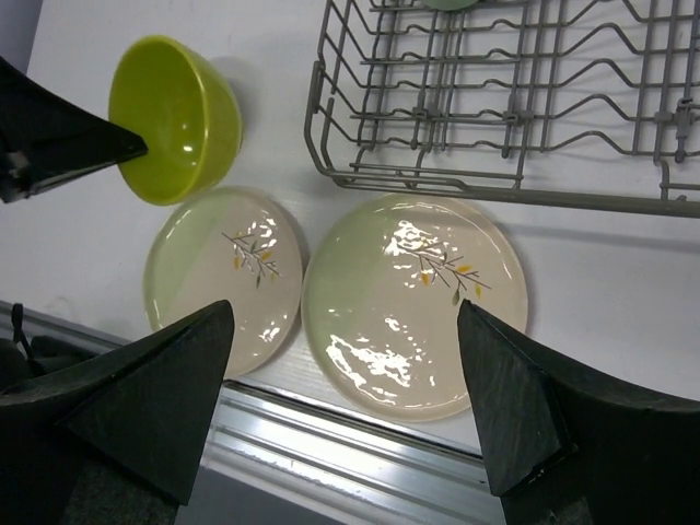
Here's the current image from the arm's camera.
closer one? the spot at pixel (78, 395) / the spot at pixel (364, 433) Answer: The spot at pixel (78, 395)
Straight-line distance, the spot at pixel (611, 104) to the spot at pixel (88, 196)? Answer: Roughly 61.5 cm
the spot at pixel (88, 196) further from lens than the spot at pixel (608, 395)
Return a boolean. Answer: True
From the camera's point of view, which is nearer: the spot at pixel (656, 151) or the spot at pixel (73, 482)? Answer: The spot at pixel (73, 482)
